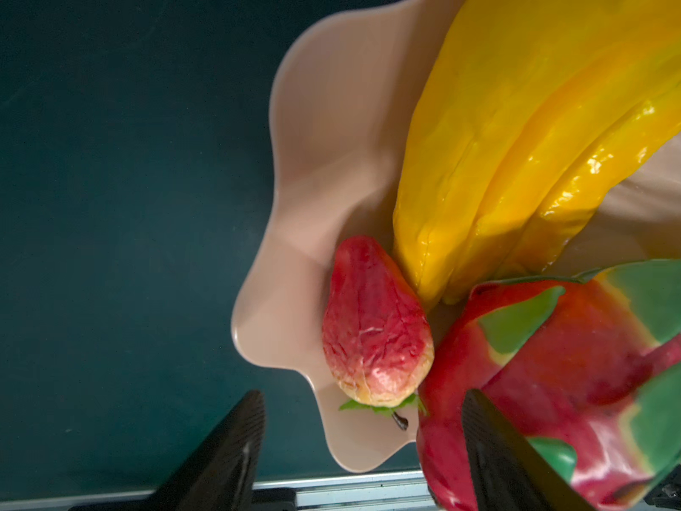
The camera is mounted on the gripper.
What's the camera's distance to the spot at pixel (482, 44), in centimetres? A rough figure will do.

7

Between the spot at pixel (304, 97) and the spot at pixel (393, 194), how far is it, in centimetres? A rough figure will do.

7

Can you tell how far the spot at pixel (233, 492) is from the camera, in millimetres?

83

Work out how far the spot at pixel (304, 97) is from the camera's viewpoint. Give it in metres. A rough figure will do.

0.09

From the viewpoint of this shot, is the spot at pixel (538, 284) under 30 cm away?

Yes.

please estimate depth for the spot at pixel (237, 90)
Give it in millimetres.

144

